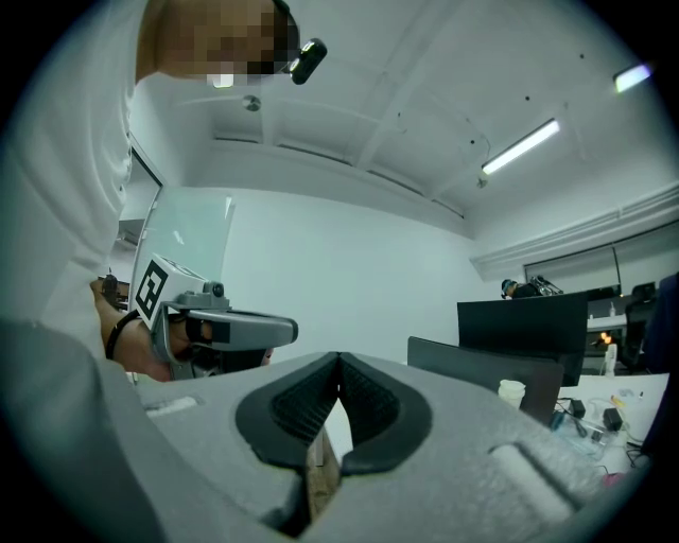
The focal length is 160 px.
- Is the camera closer to the point at (453, 169) than to the point at (320, 244)?
A) No B) Yes
- A)
- Would you say the point at (419, 225) is behind the point at (265, 268), depth-wise, from the camera's view?
A) Yes B) No
- A)
- how far away is the point at (274, 210) from the camera in this shot
A) 1.7 m B) 0.8 m C) 0.2 m D) 0.4 m
- A)
- Camera-to-point at (215, 273) range?
A) 1.0 m B) 2.0 m C) 1.4 m D) 2.9 m
- C)
- The point at (334, 323) is less than 1.1 m from camera, true?
A) Yes B) No
- B)
- Any idea how far the point at (419, 225) is from the point at (265, 268)?
A) 0.5 m B) 0.2 m C) 1.1 m D) 2.4 m
- D)
